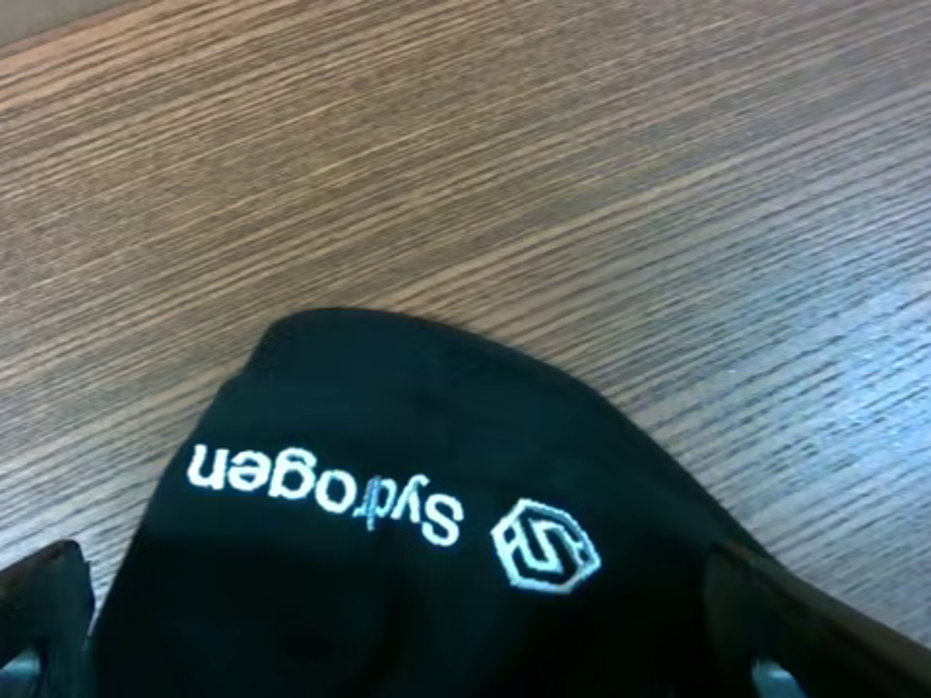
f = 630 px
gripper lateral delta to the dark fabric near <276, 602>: Left: 1.9 centimeters.
